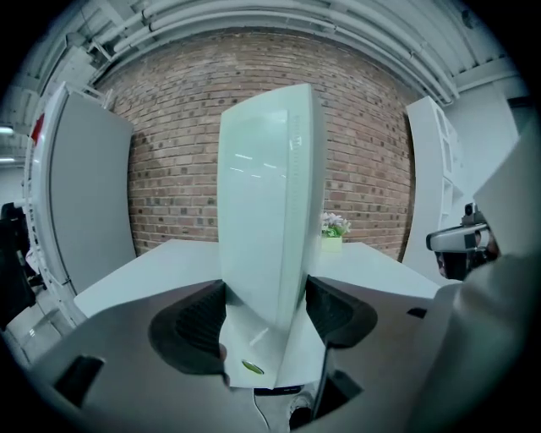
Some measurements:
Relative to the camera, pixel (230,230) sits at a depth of 2.8 inches.
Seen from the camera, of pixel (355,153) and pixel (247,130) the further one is pixel (355,153).
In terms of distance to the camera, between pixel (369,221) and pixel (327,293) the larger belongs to pixel (369,221).
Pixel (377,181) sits 28.1 inches from the camera.
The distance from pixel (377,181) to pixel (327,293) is 40.0 inches.
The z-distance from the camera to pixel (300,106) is 1.8 inches.
